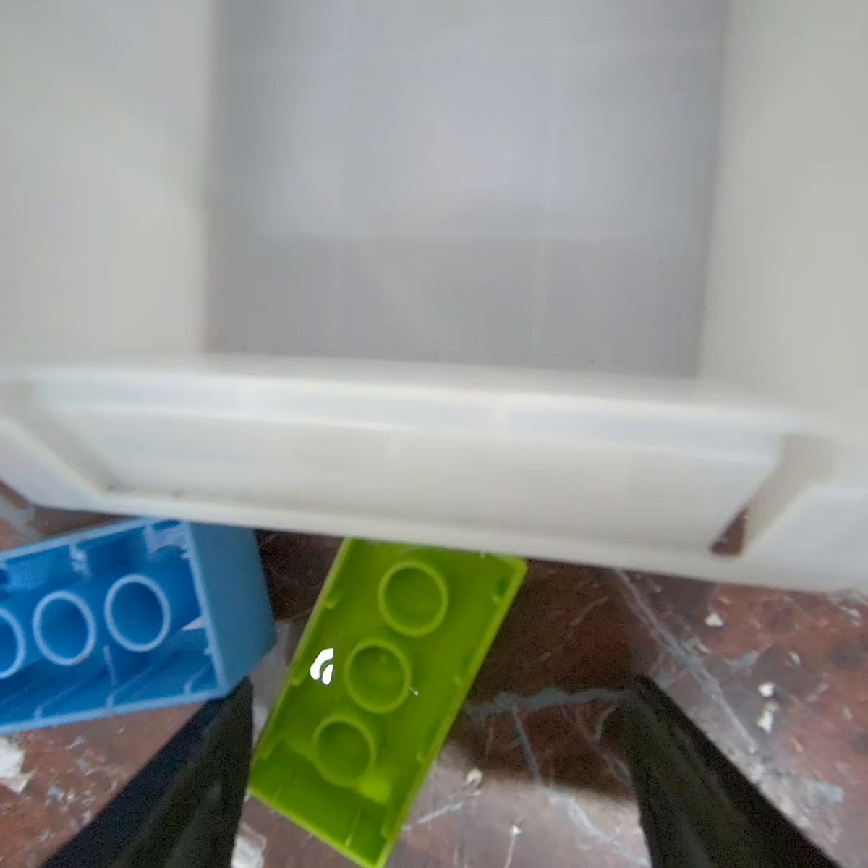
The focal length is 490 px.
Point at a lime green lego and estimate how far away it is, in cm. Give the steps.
Location: (412, 607)
Edge pixels: (300, 644), (454, 718)
Size in the image = √((454 − 300)² + (718 − 644)²) = 171 px
Real size ≈ 3.1 cm
Depth = focal length × real size ÷ size in the image = 490 × 3.1 ÷ 171 = 8.9 cm
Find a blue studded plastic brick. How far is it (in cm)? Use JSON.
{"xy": [118, 619], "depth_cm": 9.0}
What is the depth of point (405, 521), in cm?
6.8
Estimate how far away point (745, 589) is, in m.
0.09
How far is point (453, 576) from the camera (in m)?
0.09
